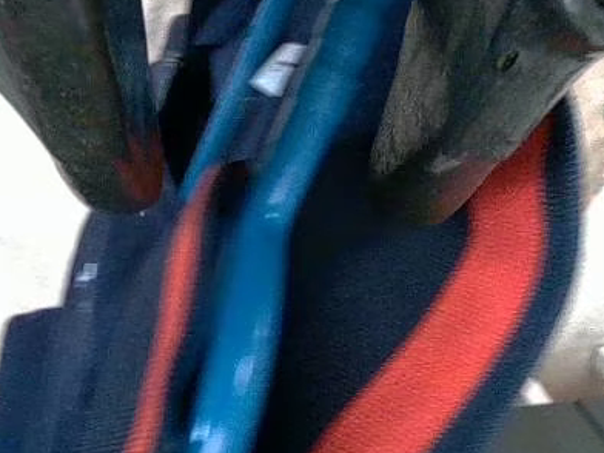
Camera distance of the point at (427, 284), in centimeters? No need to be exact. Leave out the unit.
10
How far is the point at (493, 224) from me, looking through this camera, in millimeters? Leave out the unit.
99
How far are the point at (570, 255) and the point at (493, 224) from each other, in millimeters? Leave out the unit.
12
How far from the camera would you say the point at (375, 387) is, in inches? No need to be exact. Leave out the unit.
4
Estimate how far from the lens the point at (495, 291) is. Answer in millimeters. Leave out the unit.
94
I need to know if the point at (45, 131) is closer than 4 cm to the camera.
no
